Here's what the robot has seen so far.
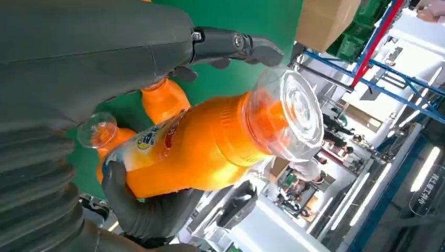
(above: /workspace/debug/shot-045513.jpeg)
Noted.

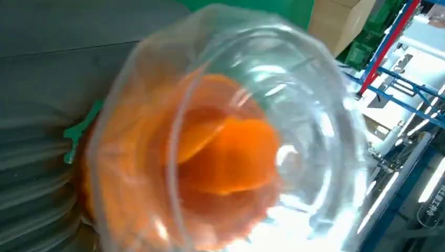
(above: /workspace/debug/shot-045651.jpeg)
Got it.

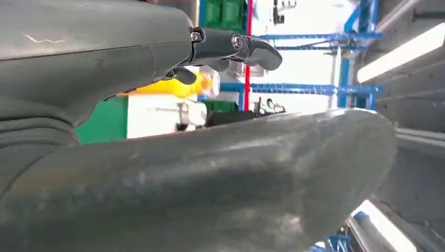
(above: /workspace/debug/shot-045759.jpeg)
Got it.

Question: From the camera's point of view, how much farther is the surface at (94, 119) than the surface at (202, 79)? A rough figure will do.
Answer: Looks like 7 cm.

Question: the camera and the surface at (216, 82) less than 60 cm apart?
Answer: yes

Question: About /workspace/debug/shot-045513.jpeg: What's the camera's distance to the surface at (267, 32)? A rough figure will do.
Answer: About 65 cm from the camera.

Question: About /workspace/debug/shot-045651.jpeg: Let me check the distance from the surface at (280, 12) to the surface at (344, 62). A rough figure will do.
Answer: Just about 254 cm.

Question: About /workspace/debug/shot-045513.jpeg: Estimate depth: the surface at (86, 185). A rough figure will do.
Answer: Looks like 42 cm.

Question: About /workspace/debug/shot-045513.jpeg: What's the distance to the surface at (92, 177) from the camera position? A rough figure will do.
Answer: Looks like 42 cm.

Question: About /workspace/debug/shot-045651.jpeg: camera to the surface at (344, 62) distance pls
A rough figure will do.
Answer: Around 269 cm.

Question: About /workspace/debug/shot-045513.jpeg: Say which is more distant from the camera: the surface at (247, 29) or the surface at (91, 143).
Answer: That would be the surface at (247, 29).

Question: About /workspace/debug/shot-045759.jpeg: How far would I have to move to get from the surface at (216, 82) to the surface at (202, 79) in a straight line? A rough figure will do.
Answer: It comes to 3 cm.

